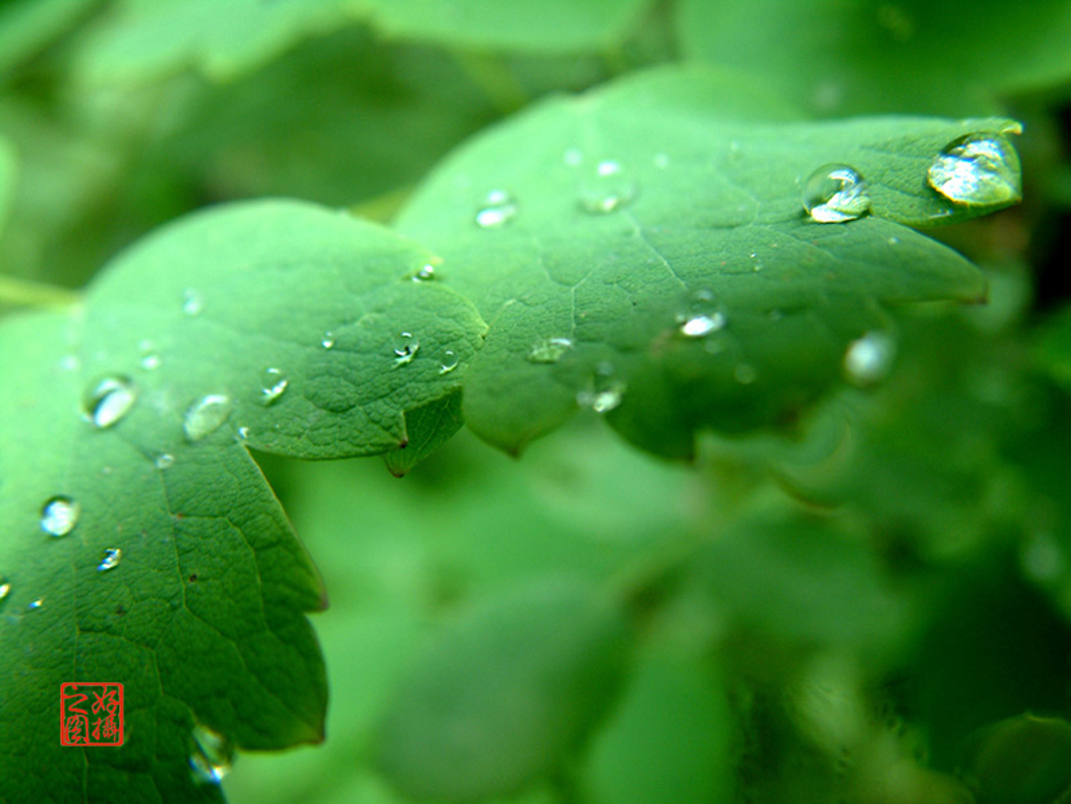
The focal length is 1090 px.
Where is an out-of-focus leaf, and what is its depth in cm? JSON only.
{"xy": [504, 693], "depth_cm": 8.3}
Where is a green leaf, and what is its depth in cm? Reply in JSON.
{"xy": [677, 252], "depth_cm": 5.0}
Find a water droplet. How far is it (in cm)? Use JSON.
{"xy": [975, 172], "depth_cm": 4.8}
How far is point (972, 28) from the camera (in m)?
0.070
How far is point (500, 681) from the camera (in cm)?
8.4
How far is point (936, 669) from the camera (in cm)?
7.8
